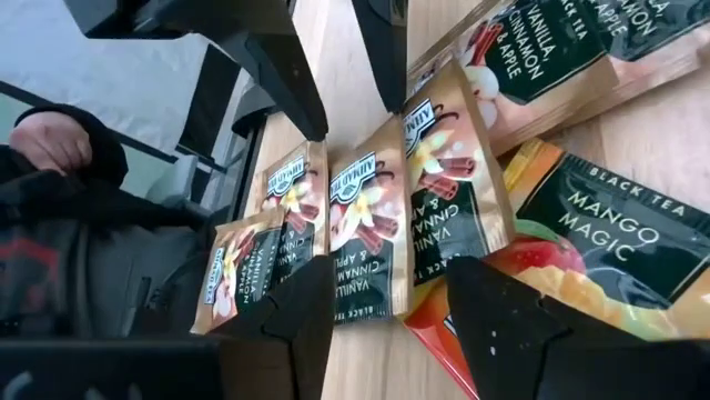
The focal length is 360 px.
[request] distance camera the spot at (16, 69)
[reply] That's 1352 millimeters.
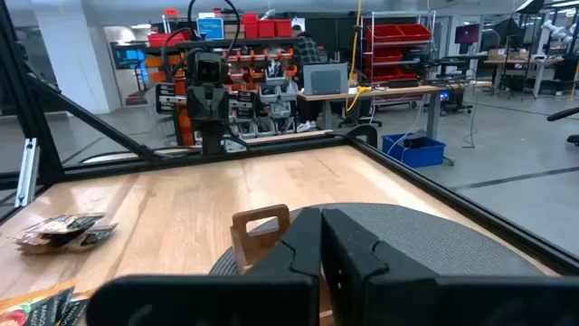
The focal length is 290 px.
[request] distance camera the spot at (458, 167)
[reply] That's 2546 millimeters.
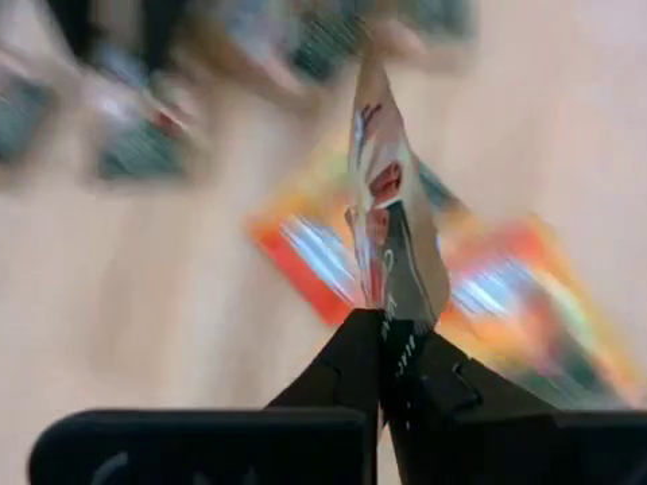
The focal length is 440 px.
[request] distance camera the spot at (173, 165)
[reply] That's 195 millimeters.
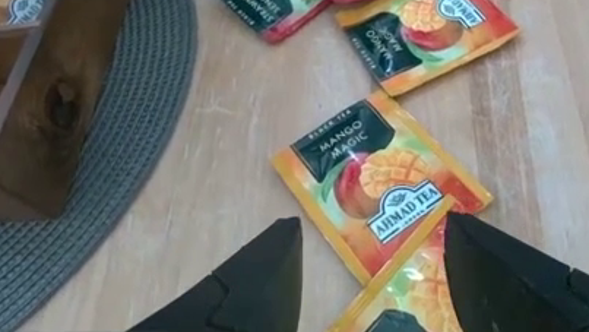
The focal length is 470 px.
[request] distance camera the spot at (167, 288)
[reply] That's 206 millimeters.
